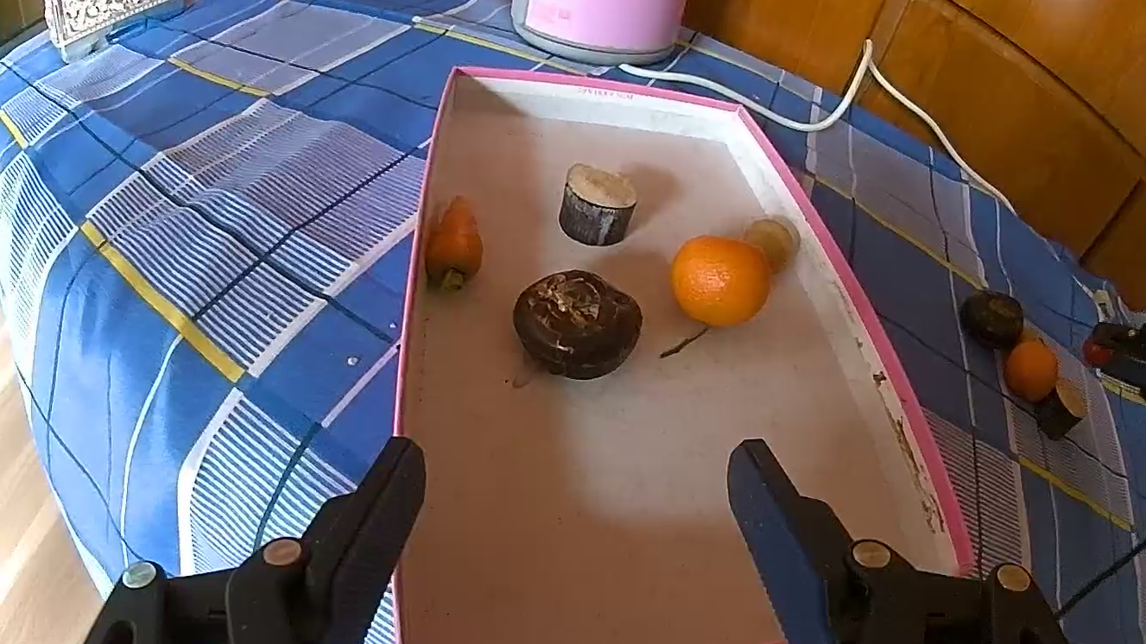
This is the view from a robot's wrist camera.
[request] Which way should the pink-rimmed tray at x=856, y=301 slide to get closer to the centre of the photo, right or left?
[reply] left
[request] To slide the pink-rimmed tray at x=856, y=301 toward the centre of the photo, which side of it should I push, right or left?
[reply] right
